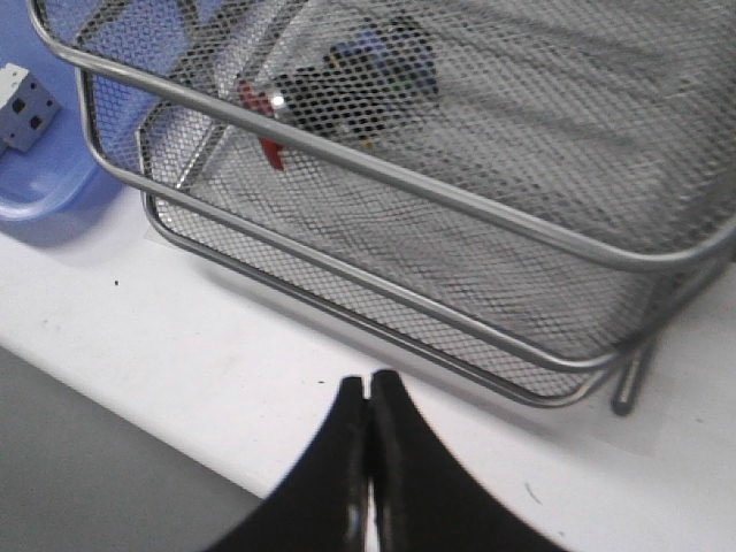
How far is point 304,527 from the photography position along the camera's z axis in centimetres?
6.5

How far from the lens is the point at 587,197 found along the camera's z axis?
15.6 cm

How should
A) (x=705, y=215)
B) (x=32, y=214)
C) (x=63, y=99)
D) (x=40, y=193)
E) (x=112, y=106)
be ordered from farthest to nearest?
(x=63, y=99), (x=40, y=193), (x=32, y=214), (x=112, y=106), (x=705, y=215)

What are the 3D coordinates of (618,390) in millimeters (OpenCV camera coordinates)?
(122, 61, 275)

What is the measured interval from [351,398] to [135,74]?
0.153 m

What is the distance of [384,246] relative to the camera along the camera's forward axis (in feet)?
1.037

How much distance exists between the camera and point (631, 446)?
0.270 m

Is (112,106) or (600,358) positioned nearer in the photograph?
(600,358)

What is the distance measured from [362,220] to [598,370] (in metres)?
0.169

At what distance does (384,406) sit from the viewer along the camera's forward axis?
95 mm

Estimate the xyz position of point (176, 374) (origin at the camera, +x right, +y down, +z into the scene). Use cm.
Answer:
(-10.3, 6.1, 31.2)

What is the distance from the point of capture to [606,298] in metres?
0.256

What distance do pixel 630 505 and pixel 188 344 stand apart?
0.236 meters

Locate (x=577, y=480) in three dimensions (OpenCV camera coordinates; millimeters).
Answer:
(100, 102, 267)

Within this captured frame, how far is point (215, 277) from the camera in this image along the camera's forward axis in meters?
0.333

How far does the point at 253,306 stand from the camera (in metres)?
0.323

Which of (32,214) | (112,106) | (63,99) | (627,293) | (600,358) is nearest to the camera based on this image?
(600,358)

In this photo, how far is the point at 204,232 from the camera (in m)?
0.304

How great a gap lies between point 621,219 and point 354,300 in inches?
6.06

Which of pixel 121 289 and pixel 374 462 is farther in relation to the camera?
pixel 121 289

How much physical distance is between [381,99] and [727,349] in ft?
0.689

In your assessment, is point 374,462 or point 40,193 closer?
point 374,462

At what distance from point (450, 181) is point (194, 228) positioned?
18.6 cm
